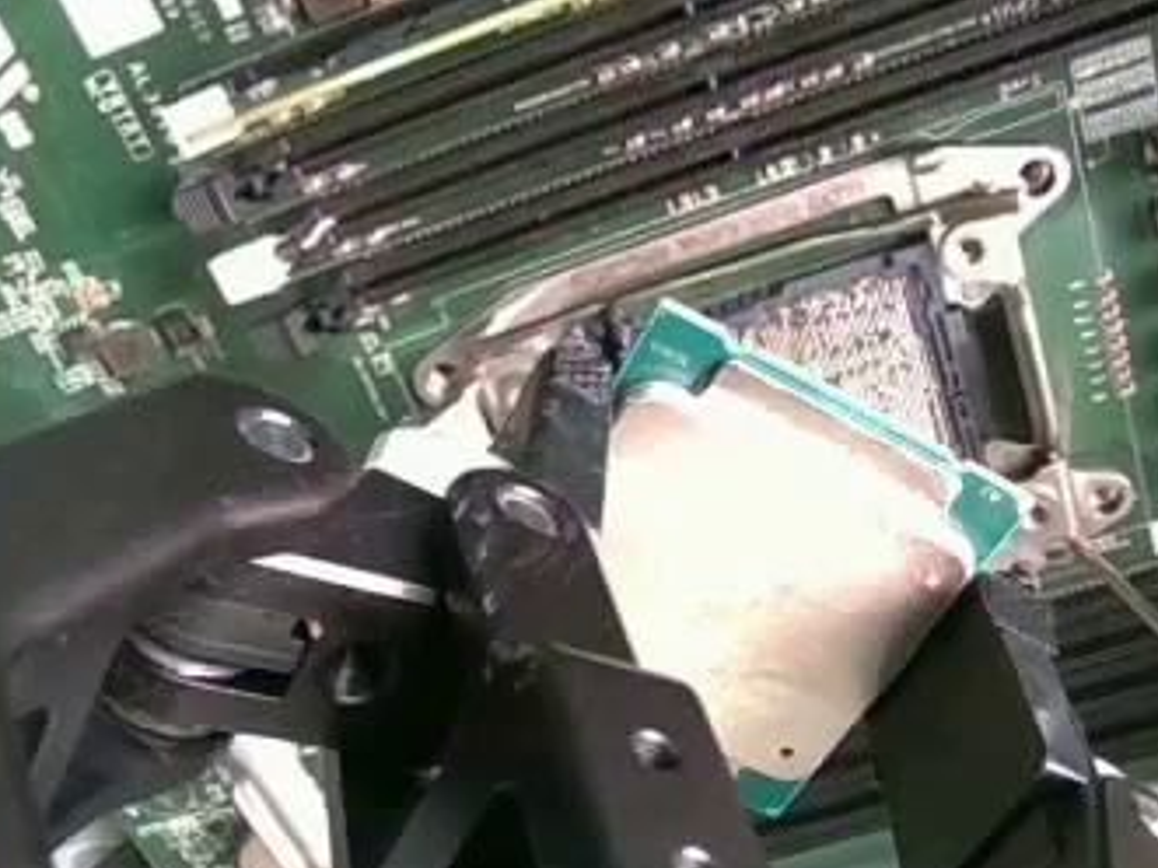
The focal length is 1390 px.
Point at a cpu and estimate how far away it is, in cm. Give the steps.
Pixel: (788, 526)
Opposite edges: (652, 312), (925, 627)
Span in the image = √((925 − 652)² + (627 − 312)²) = 417 px
Real span ≈ 4.4 cm
Depth = focal length × real span / span in the image = 1390 × 4.4 / 417 = 14.7 cm
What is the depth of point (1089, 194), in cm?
20.3
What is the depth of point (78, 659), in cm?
8.7
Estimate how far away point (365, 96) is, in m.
0.190
